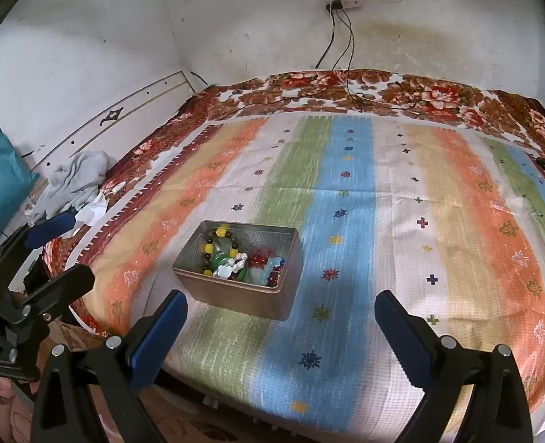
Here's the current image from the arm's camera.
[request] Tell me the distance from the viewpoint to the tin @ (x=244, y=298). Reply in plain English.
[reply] Relative to the camera, the tin @ (x=244, y=298) sits at a depth of 24.9 cm.
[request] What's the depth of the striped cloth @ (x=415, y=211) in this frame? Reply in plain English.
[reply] The striped cloth @ (x=415, y=211) has a depth from the camera of 34.7 cm.
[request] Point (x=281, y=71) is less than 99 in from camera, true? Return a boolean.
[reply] True
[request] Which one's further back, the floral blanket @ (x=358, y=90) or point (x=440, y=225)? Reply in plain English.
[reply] Of the floral blanket @ (x=358, y=90) and point (x=440, y=225), the camera is farther from the floral blanket @ (x=358, y=90).
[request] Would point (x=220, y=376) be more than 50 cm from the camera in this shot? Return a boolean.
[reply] False
